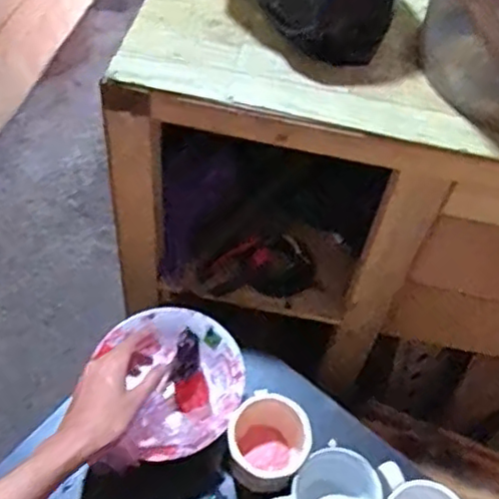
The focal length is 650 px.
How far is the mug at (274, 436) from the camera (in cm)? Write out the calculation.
Edge pixels: (269, 391), (269, 494)
Actual span ≈ 9.9 cm
Apparent span = 494 − 391 = 103 px
Depth = focal length × actual span ÷ apparent span = 650 × 9.9 ÷ 103 = 62.5 cm
